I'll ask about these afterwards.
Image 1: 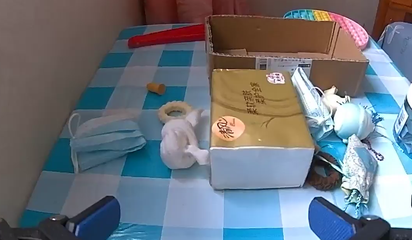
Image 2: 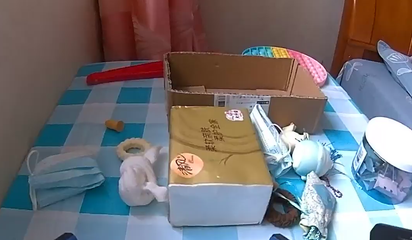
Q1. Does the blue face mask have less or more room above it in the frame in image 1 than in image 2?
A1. less

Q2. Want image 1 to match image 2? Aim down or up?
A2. up

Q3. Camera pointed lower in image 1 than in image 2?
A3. yes

